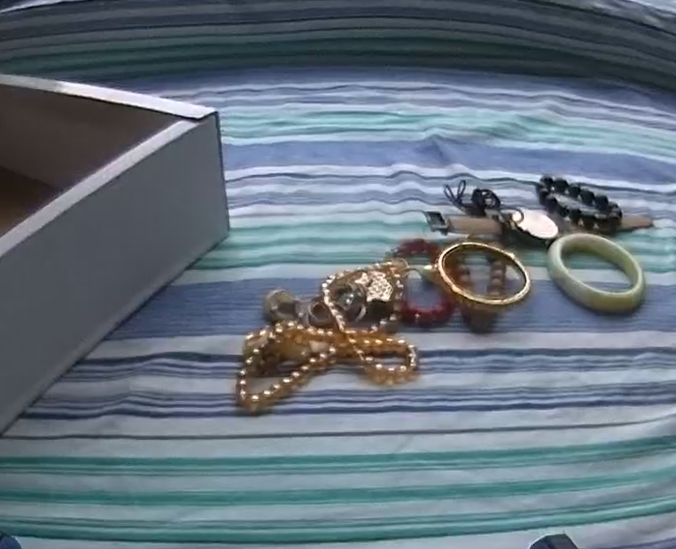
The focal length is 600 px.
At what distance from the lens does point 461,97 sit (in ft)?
2.124

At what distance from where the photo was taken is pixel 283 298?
1.229ft

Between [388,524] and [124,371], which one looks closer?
[388,524]

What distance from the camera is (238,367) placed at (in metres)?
0.336

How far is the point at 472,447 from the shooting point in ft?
0.981

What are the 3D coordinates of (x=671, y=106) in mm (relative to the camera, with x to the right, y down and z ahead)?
(454, -242, 702)

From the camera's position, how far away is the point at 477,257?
422 mm

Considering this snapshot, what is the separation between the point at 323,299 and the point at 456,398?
104mm

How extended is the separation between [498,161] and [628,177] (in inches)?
5.31

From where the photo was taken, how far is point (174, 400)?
1.035ft

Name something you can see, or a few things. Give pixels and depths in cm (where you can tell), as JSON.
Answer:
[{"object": "gold bangle", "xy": [484, 273]}, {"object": "gold bead necklace", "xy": [325, 363]}, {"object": "pale green bangle", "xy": [596, 273]}, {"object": "long grey box", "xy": [44, 270], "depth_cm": 28.8}, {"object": "black bead bracelet", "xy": [577, 197]}, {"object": "red bead bracelet", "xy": [423, 305]}]

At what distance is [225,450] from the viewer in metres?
0.292

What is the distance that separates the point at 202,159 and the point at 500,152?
0.297 metres

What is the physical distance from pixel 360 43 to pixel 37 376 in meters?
0.564

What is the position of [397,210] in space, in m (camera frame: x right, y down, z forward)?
(0.047, -0.050, 0.463)

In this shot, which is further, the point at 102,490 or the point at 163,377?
the point at 163,377

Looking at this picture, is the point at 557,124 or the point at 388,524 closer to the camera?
the point at 388,524

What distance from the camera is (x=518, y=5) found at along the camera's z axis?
69.0 centimetres
